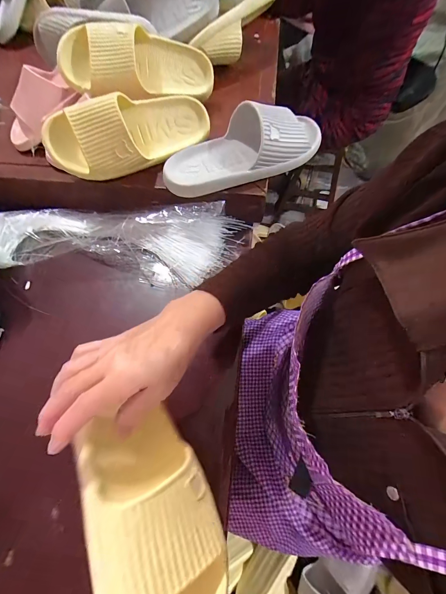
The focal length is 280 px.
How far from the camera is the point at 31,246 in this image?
18.09 inches

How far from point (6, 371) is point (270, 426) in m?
0.422

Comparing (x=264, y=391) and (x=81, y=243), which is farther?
(x=264, y=391)

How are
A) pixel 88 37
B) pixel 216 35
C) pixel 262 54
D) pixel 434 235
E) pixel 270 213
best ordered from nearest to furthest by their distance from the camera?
pixel 434 235
pixel 88 37
pixel 216 35
pixel 262 54
pixel 270 213

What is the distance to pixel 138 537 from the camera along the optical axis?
0.664ft

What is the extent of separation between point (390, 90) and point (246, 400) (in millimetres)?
1033

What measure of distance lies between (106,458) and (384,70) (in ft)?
3.593

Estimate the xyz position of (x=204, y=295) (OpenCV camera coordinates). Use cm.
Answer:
(-2.0, -0.2, 30.5)

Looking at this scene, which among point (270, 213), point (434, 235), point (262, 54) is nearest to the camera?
point (434, 235)

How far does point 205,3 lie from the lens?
0.482 meters

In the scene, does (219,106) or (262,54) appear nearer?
(219,106)

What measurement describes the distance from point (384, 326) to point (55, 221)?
518mm

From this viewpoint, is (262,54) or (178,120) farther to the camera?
(262,54)

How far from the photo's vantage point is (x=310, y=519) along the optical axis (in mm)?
426

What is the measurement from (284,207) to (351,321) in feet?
4.409

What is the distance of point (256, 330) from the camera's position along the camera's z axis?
1.886ft

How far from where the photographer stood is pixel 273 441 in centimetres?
47.8

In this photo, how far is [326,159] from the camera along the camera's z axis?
1.361 metres

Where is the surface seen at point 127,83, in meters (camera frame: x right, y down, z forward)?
(-0.148, -0.333, 0.439)

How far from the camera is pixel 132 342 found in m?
0.253

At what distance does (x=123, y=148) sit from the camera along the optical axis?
405 mm

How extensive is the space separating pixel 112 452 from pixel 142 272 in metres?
0.271

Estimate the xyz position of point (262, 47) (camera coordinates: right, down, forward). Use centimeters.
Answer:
(8.8, -55.3, 62.4)
